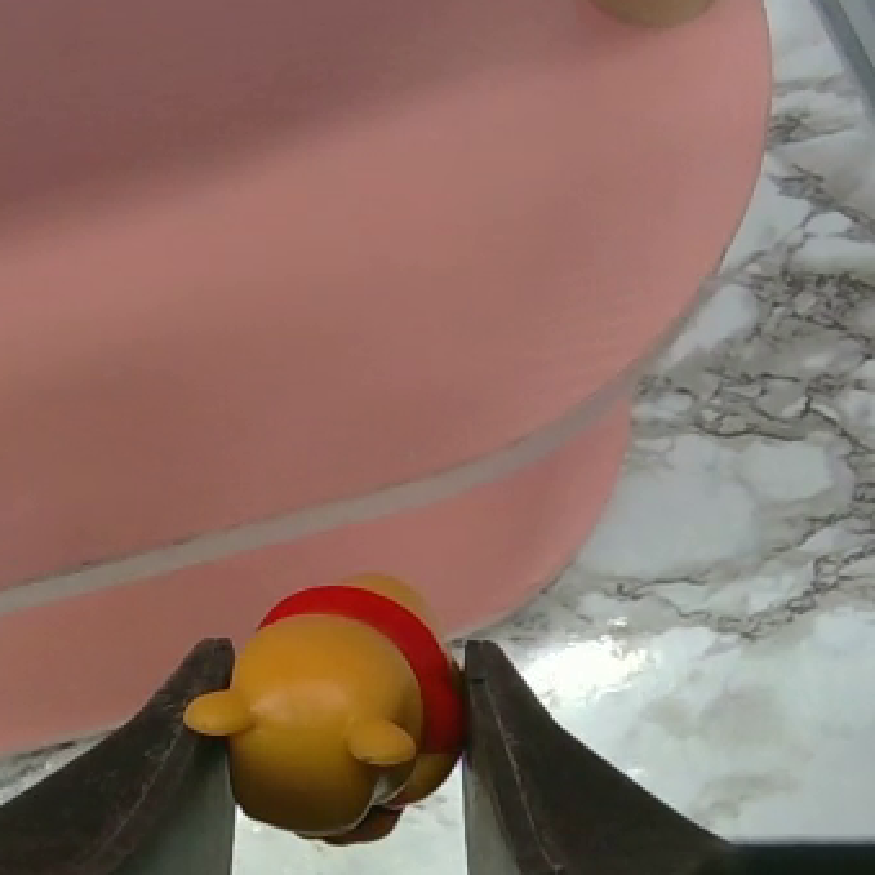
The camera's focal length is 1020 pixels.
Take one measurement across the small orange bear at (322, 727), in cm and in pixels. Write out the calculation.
Actual span ≈ 3.4 cm
Endpoints: (238, 803), (432, 629)
Span in the image = √((432 − 238)² + (803 − 629)²) = 261 px
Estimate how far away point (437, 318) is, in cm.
18.1
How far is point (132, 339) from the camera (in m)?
0.18
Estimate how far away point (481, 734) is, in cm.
11.2
